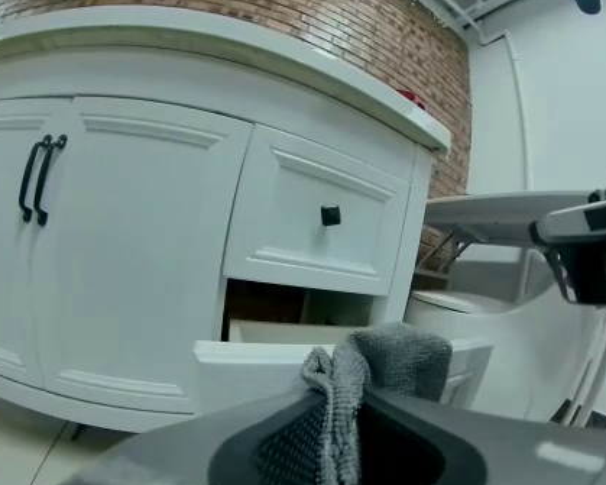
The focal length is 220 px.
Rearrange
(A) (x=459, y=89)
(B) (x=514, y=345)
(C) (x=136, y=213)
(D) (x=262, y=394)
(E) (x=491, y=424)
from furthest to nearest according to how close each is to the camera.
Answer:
(A) (x=459, y=89), (B) (x=514, y=345), (C) (x=136, y=213), (D) (x=262, y=394), (E) (x=491, y=424)

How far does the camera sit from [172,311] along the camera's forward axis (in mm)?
275

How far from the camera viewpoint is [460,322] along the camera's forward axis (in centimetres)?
49.6

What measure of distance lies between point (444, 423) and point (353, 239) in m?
0.318

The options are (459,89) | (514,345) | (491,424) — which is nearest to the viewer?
(491,424)

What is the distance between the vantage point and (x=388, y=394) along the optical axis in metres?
0.081

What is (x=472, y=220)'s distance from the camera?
2.006 feet

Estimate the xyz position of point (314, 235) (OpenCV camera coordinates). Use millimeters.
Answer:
(18, -11, 338)

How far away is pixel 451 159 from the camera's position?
1.103m

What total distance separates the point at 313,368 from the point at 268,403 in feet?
0.101

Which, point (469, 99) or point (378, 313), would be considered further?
point (469, 99)

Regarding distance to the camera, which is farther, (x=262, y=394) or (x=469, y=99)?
(x=469, y=99)

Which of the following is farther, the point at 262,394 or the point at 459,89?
the point at 459,89

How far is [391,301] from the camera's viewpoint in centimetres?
38.1

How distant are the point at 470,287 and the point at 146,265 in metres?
1.303

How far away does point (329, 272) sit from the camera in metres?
0.342

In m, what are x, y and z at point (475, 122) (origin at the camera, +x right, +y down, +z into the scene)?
(1.124, -0.865, 1.148)

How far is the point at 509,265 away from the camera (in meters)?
0.786

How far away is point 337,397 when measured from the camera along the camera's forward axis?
8.2 centimetres

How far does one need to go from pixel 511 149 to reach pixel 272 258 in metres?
1.458

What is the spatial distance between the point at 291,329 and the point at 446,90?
5.388 feet

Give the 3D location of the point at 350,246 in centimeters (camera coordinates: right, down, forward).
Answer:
(7.9, 0.6, 35.7)

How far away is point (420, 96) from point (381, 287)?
4.027 feet
